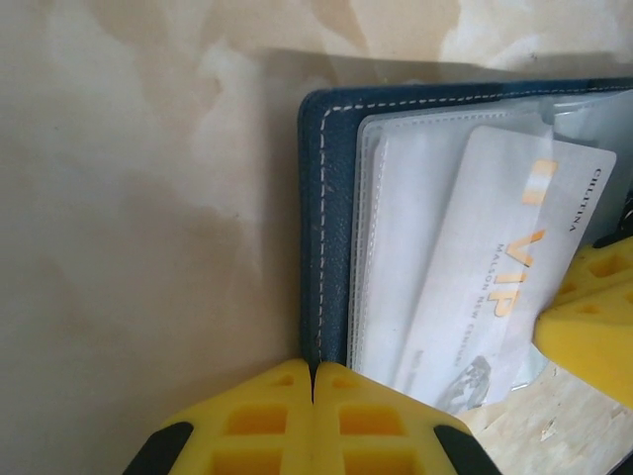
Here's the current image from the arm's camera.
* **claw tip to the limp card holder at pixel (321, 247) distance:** 3.6 cm
